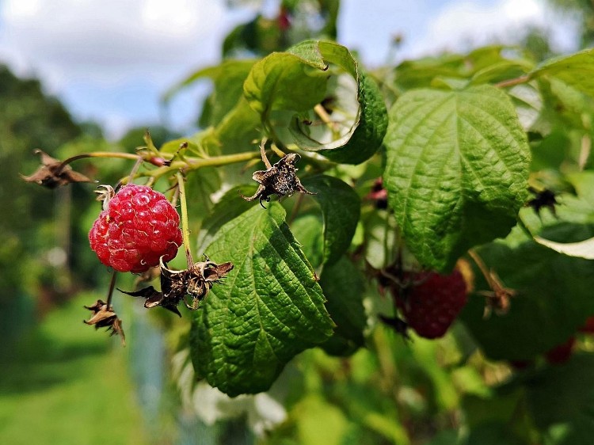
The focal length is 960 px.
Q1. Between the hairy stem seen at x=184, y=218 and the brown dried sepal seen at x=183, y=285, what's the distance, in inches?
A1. The brown dried sepal seen at x=183, y=285 lies at a distance from the hairy stem seen at x=184, y=218 of about 0.6 in.

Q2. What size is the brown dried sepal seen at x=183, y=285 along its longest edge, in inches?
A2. End to end, the brown dried sepal seen at x=183, y=285 spans about 0.9 in.

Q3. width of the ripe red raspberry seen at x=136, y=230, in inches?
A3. The span of the ripe red raspberry seen at x=136, y=230 from edge to edge is 0.7 in.

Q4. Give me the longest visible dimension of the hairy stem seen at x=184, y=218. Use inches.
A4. The longest visible dimension of the hairy stem seen at x=184, y=218 is 0.8 in.

